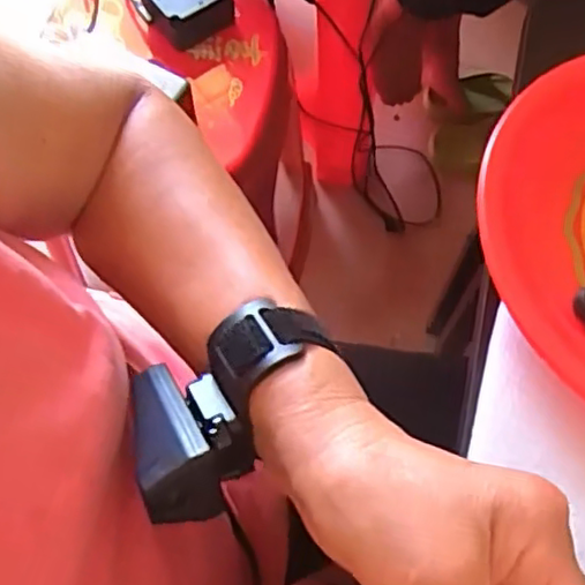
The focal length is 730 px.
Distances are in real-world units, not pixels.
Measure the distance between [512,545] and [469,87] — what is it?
3.745 ft

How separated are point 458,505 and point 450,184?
1.02m

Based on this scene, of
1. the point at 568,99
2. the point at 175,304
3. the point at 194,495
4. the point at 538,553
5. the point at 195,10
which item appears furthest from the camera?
the point at 195,10

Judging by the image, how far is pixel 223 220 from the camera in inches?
13.53

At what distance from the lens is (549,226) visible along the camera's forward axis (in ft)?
1.16

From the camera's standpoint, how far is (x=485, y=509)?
0.767 feet

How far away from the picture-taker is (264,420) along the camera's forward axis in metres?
0.28

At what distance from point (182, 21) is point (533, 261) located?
0.54 metres

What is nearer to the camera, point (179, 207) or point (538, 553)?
point (538, 553)

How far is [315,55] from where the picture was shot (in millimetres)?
961

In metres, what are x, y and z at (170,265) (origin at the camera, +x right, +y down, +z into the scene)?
(-0.055, -0.012, 0.336)

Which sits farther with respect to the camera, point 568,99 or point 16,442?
point 568,99

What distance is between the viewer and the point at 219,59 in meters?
0.81

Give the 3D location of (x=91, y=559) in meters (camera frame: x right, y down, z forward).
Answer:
(-0.074, 0.099, 0.281)

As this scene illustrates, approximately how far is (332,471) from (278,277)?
0.331 ft

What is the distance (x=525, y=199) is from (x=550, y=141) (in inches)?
1.67

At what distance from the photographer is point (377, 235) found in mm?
1200

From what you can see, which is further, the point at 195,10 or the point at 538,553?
the point at 195,10

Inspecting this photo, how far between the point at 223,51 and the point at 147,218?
1.690 feet

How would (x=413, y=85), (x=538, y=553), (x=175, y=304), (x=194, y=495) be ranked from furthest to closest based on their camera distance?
(x=413, y=85) → (x=175, y=304) → (x=194, y=495) → (x=538, y=553)

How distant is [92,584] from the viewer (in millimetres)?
282

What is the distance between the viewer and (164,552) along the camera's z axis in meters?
0.33

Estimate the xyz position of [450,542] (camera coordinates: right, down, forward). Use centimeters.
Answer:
(5.0, 7.9, 23.0)
